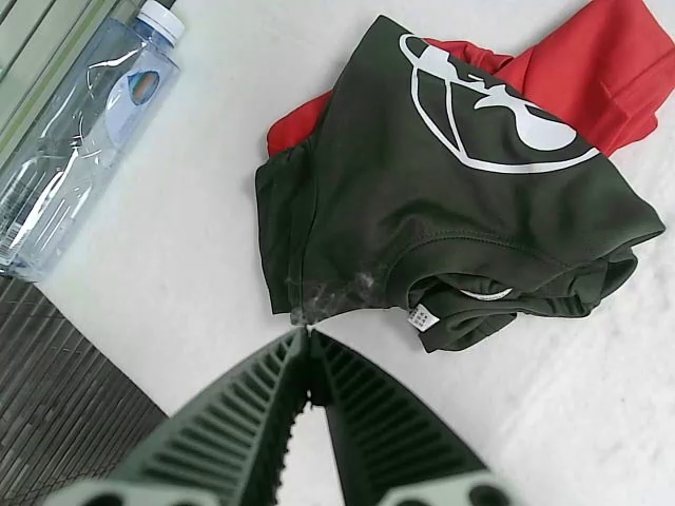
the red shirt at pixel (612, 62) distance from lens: 28.0 centimeters
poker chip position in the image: not in frame
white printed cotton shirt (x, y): not in view
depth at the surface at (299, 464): 31.4 centimeters
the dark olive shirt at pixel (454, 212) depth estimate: 27.0 centimeters
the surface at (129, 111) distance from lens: 38.9 centimeters
